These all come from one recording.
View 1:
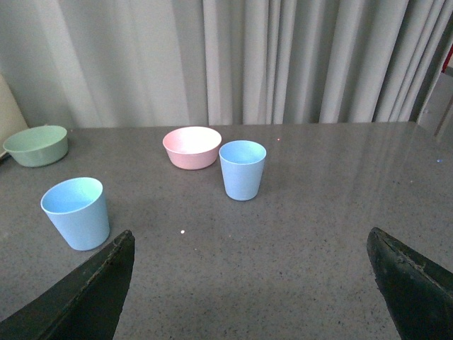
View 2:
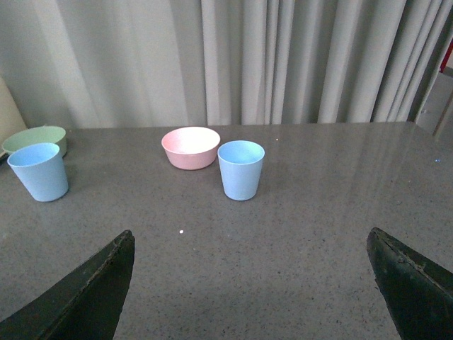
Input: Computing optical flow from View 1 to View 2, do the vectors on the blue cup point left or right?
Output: right
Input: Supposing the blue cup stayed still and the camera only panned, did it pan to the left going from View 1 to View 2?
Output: yes
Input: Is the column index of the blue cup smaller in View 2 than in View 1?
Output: no
